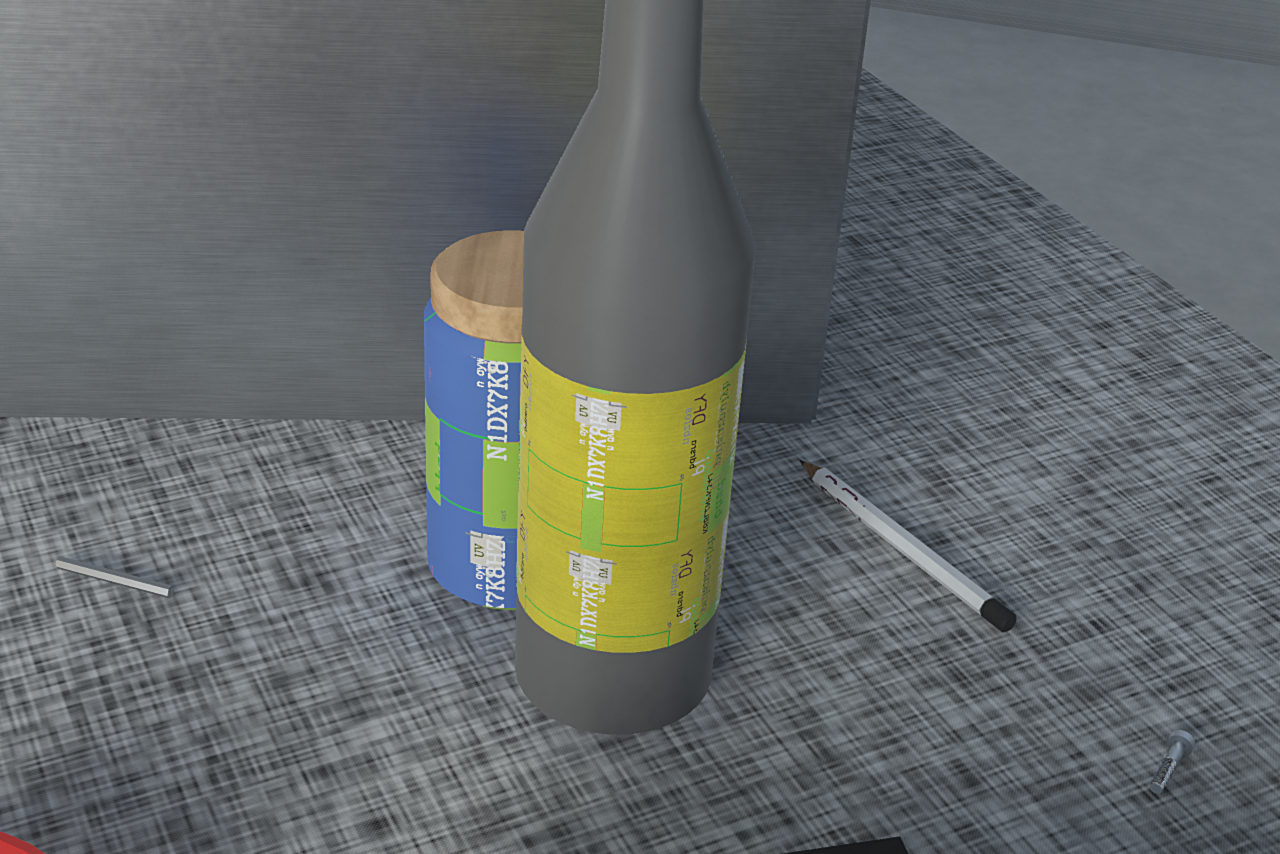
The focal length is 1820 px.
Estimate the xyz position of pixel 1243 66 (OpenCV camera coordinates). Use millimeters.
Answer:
(1119, -669, 3374)

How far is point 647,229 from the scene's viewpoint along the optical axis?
1.834 feet

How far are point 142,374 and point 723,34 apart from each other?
0.296 m

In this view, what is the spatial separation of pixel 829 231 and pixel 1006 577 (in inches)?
6.54

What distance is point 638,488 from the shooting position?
1.984ft

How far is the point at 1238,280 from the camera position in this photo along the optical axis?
105.88 inches

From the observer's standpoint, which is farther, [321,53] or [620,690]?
[321,53]

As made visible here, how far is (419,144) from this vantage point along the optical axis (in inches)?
29.57

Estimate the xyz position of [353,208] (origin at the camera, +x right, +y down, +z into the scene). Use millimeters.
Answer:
(-121, -92, 766)

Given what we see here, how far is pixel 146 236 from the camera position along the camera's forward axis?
76.7 centimetres

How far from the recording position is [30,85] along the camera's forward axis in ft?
2.380

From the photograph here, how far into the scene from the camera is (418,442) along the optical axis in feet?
2.671

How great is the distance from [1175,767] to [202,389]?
1.446ft

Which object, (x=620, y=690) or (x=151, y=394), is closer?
(x=620, y=690)

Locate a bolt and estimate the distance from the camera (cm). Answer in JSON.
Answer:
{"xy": [1177, 750], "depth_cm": 66.7}

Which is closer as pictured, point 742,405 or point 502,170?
point 502,170

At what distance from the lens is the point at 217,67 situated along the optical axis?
0.726 metres

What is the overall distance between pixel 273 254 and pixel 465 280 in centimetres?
15.3
